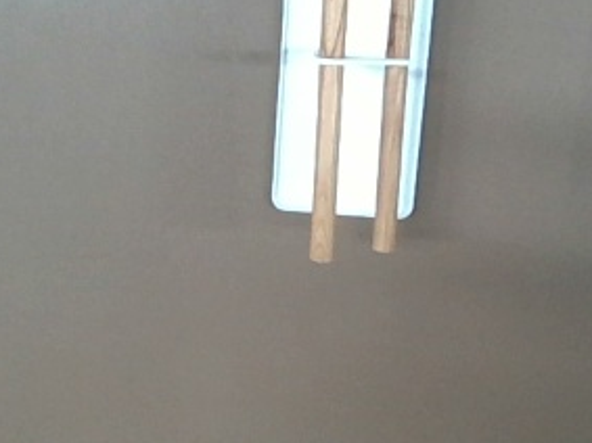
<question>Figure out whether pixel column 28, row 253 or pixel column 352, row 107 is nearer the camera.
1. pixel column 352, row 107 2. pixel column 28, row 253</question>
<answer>1. pixel column 352, row 107</answer>
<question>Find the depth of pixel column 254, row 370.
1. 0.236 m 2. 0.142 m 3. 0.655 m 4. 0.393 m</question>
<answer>3. 0.655 m</answer>
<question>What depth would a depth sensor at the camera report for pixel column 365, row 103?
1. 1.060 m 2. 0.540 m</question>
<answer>2. 0.540 m</answer>
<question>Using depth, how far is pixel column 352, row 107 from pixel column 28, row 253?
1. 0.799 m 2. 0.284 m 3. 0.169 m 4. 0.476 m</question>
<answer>2. 0.284 m</answer>
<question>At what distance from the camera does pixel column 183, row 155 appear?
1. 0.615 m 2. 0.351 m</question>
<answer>1. 0.615 m</answer>
